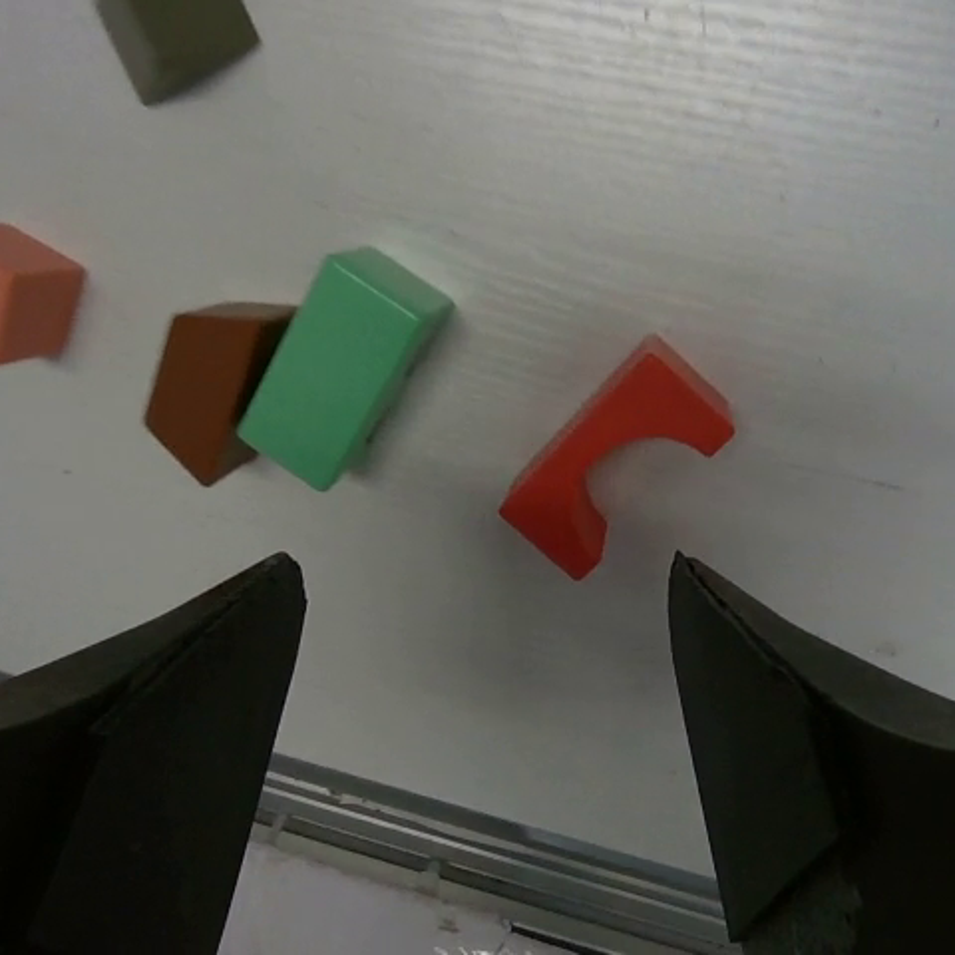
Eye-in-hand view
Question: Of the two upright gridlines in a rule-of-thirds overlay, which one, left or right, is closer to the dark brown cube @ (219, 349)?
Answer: Left

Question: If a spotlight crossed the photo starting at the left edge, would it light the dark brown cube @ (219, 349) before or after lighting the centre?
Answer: Before

